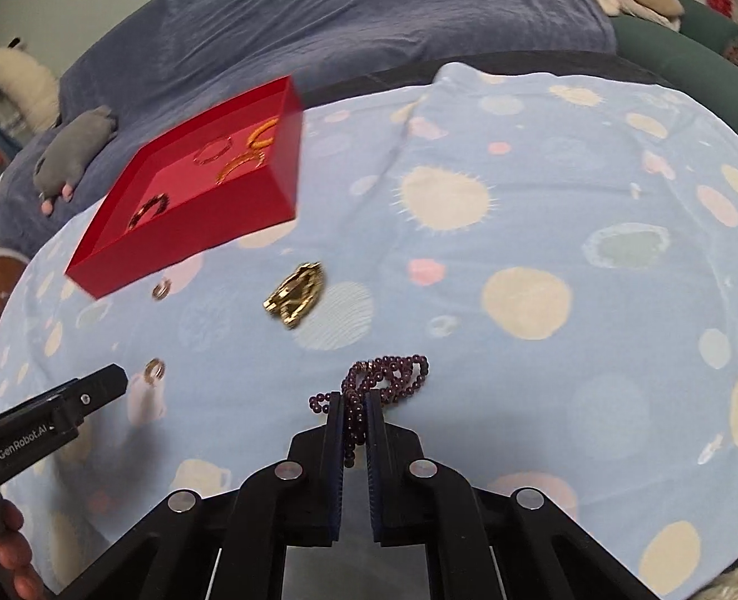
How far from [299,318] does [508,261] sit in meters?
0.119

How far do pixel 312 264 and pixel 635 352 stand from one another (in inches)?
7.13

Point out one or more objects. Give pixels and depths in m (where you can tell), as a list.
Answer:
- purple beaded bracelet (386, 375)
- tray (198, 234): 0.240 m

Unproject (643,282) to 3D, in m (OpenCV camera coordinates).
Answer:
(0.152, -0.012, 0.146)

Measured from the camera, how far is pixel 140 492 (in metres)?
0.148

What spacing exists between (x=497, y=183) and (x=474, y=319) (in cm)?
11.0

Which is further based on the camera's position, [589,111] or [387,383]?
[589,111]

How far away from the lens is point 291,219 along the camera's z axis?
247 mm

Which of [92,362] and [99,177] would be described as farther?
[99,177]

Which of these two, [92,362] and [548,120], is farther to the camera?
[548,120]

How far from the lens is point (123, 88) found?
3.183 feet

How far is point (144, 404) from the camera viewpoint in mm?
184

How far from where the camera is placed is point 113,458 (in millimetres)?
164

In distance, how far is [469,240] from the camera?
19.2cm

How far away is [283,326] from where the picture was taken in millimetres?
190

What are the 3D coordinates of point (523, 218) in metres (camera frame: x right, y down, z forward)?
(0.094, -0.050, 0.192)

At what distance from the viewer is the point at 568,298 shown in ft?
0.508

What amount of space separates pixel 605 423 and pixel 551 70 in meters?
0.421
